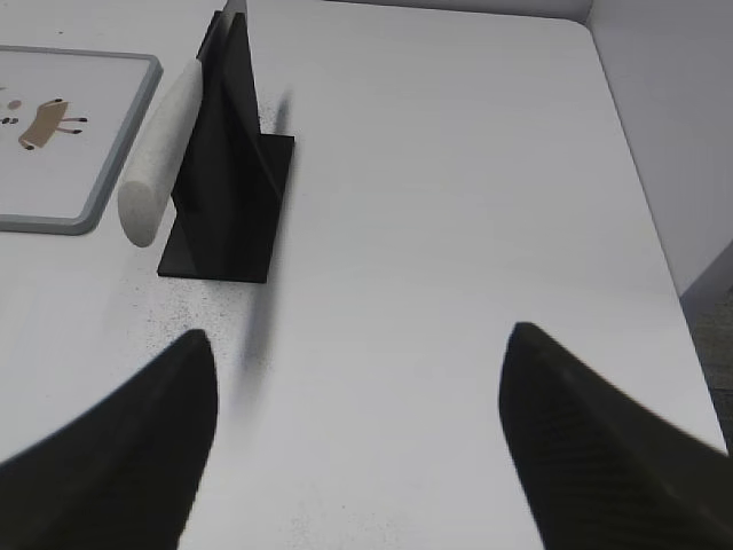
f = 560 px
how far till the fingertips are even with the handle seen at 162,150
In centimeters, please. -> 17.8 cm
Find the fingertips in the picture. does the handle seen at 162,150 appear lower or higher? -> higher
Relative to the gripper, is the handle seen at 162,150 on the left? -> yep
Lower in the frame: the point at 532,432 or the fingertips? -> the point at 532,432
